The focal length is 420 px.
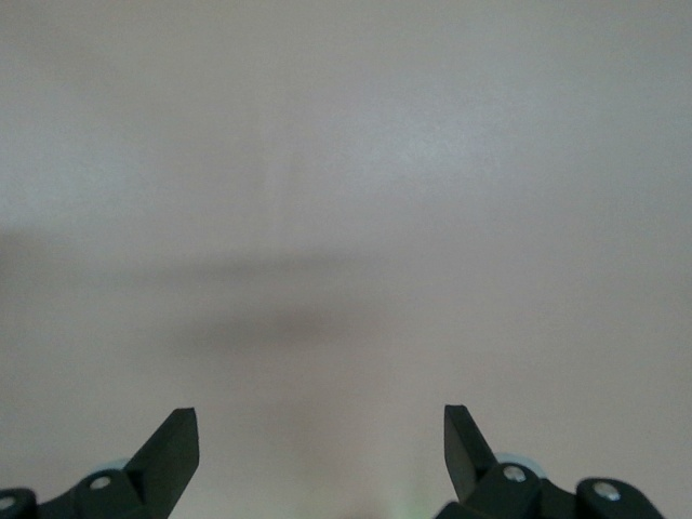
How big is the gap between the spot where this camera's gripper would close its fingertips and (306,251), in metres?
0.458

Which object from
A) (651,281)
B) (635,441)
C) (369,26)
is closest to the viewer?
(369,26)

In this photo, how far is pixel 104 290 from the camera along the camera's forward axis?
0.635 metres

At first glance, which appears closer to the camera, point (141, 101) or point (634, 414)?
point (141, 101)

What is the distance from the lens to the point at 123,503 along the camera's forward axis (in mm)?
97

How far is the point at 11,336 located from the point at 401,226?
2.078 ft

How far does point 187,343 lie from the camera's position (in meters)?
0.644

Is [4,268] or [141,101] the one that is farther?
[4,268]

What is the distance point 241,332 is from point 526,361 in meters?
0.433

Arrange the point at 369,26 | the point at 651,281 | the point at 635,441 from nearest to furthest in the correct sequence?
the point at 369,26, the point at 651,281, the point at 635,441

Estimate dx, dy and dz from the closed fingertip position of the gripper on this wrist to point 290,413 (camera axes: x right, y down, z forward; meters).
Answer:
(-0.081, 0.180, 0.494)

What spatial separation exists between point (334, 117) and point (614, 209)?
41.4 centimetres

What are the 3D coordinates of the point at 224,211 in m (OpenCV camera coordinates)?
(-0.181, -0.072, 0.608)

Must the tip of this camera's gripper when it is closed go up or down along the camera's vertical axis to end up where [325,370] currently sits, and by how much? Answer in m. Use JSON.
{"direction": "down", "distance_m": 0.108}

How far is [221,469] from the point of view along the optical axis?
0.678 meters

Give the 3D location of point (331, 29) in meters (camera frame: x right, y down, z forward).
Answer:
(-0.023, -0.312, 0.560)

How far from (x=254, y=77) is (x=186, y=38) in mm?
107

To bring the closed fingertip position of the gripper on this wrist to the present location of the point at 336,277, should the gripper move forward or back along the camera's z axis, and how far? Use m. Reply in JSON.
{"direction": "forward", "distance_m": 0.454}

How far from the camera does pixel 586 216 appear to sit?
23.17 inches

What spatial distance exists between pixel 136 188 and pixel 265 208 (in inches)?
7.54

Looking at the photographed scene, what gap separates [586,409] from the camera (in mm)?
637

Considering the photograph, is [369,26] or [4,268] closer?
[369,26]

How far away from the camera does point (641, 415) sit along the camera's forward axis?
0.636 meters

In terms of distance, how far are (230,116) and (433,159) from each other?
0.289 meters

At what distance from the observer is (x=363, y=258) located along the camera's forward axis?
612 mm

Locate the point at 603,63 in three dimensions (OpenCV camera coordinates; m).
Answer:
(0.341, -0.265, 0.554)

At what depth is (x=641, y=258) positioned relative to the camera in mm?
595
